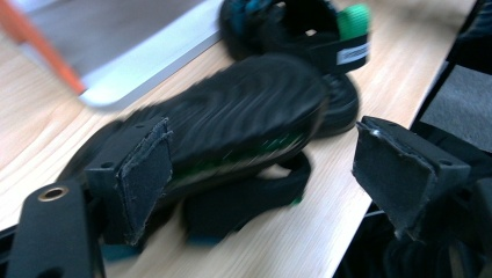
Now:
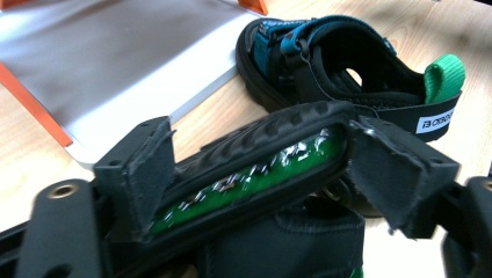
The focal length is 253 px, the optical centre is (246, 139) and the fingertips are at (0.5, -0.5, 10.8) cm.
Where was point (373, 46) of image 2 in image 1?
[315, 0]
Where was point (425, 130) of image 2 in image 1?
[344, 61]
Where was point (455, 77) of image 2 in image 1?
[360, 18]
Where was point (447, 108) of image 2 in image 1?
[360, 42]
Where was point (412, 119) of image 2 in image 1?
[332, 54]
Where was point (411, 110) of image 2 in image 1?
[331, 45]
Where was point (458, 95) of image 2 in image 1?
[367, 32]
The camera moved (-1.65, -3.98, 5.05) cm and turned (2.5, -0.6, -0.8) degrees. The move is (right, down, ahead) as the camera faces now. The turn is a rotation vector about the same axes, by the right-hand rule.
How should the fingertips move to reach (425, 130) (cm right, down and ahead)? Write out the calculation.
Same point in image 1: (344, 61)
Lens distortion: small
With the camera's turn undone = (344, 61) rotated by (-2.5, 0.6, 0.8) degrees = (347, 74)
Parallax in x = 347 - 425 = -78 px
Pixels from centre = 347 - 246 = 101 px
Depth = (focal length * move right - pixels from centre * move ahead) / parallax = (253 * (-1.65) - 101 * 5.05) / (-78) = (-417.45 - 510.05) / (-78) = -927.5 / (-78) = 11.9 cm
Right of the camera = (x - centre x) * depth / focal length = (425 - 246) * 11.9 / 253 = 8.4 cm
Down from the camera = (y - centre y) * depth / focal length = (130 - 139) * 11.9 / 253 = -0.4 cm
From the fingertips = (right, down, depth) - fingertips = (8.4, -0.4, 11.9) - (0.5, -0.5, 10.8) = (7.9, 0.1, 1.1) cm
Between the fingers? no
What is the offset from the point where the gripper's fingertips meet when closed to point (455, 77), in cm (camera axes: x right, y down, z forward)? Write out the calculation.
Same point in image 1: (360, 18)
Lens distortion: small
With the camera's turn undone = (360, 18) rotated by (-2.5, 0.6, 0.8) degrees = (363, 32)
Parallax in x = 363 - 455 = -92 px
Pixels from centre = 363 - 246 = 117 px
Depth = (focal length * move right - pixels from centre * move ahead) / parallax = (253 * (-1.65) - 117 * 5.05) / (-92) = (-417.45 - 590.85) / (-92) = -1008.3 / (-92) = 11.0 cm
Right of the camera = (x - centre x) * depth / focal length = (455 - 246) * 11.0 / 253 = 9.1 cm
Down from the camera = (y - centre y) * depth / focal length = (77 - 139) * 11.0 / 253 = -2.7 cm
From the fingertips = (right, down, depth) - fingertips = (9.1, -2.7, 11.0) - (0.5, -0.5, 10.8) = (8.6, -2.2, 0.2) cm
Between the fingers? no
